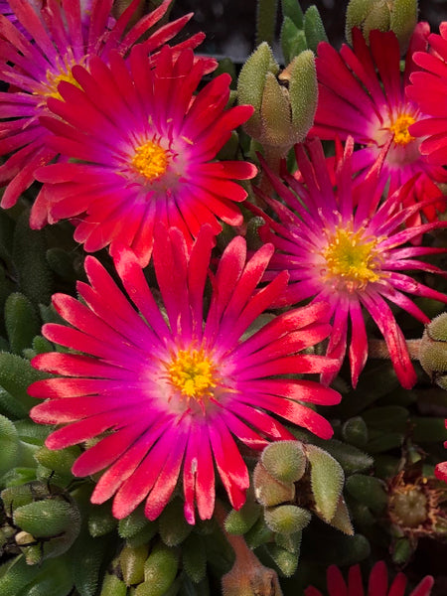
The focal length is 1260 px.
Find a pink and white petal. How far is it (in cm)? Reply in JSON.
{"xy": [199, 475], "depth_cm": 16.4}
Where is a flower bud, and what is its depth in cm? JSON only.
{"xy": [278, 98], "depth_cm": 17.4}
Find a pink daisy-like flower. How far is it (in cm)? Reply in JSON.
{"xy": [178, 374], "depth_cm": 17.5}
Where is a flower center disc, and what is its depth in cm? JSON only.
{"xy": [351, 259], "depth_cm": 18.7}
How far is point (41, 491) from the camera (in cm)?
17.3
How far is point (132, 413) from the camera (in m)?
0.17
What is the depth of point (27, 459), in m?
0.18
